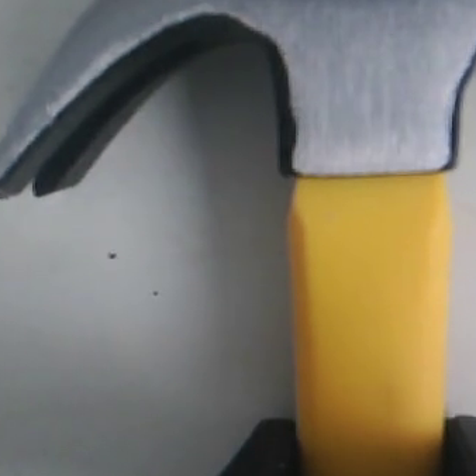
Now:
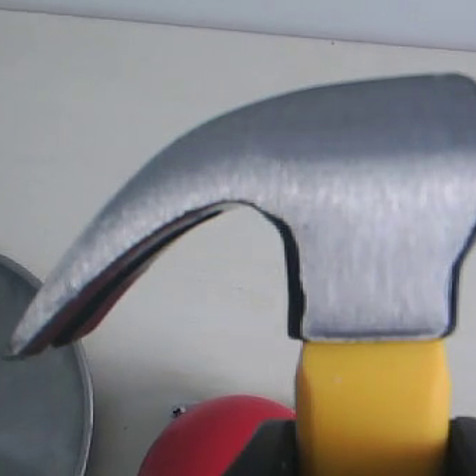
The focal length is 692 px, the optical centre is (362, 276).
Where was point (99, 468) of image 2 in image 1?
out of view
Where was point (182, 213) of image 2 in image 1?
moved
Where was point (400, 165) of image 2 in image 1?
moved
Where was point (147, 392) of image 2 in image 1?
out of view
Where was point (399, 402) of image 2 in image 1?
moved
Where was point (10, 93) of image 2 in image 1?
out of view
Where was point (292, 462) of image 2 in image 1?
on the gripper
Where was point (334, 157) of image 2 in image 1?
moved
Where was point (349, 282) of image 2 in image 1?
moved
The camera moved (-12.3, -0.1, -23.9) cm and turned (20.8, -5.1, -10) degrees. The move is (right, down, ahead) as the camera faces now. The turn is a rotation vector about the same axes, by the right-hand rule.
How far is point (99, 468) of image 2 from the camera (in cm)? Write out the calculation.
In image 1: out of view, so can't triangulate
Estimated depth ~ 37.3 cm
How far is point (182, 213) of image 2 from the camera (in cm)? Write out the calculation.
In image 1: it moved, so can't triangulate
Estimated depth ~ 9.2 cm
